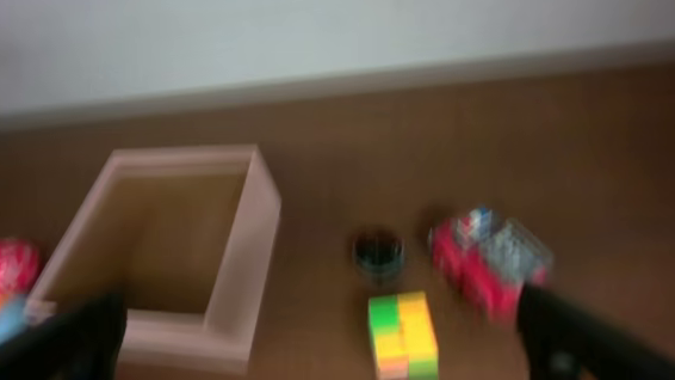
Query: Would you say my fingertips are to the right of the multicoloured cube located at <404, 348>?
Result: Nope.
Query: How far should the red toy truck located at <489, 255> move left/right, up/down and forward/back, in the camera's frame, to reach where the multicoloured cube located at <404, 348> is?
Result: Left 75 mm, then down 72 mm, then back 13 mm.
